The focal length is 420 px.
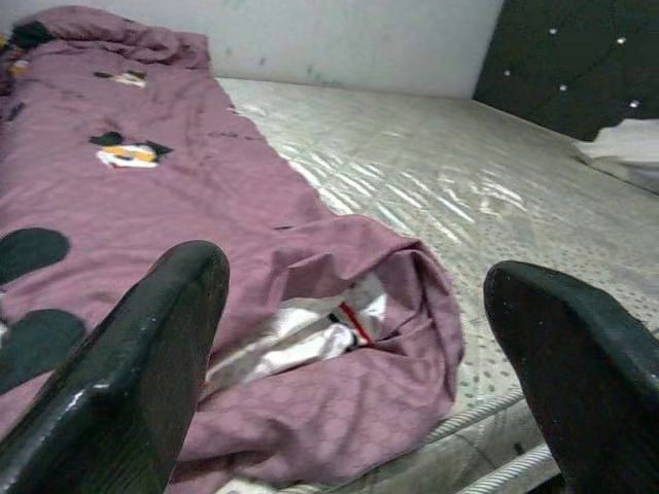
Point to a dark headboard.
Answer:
[578,62]

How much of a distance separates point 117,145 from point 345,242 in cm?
52.1

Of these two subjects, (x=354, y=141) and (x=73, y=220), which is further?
(x=354, y=141)

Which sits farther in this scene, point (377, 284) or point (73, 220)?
point (73, 220)

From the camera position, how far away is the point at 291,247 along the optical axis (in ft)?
1.19

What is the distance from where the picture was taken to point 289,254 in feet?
1.17

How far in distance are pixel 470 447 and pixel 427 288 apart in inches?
5.52

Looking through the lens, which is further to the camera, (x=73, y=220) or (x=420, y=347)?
(x=73, y=220)

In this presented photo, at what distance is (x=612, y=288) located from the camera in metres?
0.62

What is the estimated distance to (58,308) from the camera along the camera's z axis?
358 millimetres

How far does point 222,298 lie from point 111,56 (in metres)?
1.30

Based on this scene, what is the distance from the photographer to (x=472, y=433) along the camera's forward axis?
361mm

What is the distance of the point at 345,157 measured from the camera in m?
0.92

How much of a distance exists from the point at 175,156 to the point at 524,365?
715mm

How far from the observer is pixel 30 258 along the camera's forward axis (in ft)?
1.39

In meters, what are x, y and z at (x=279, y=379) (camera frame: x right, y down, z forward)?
(-0.041, 0.102, 0.321)

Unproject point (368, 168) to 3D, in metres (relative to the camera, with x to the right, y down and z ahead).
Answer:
(0.075, -0.167, 0.883)

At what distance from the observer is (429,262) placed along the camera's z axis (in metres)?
0.37
